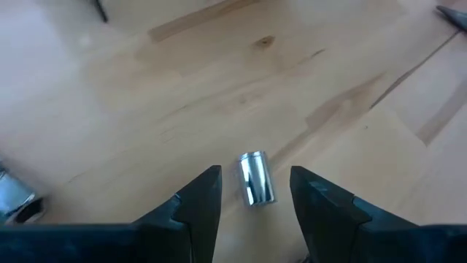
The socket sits twelve centimetres from the camera.
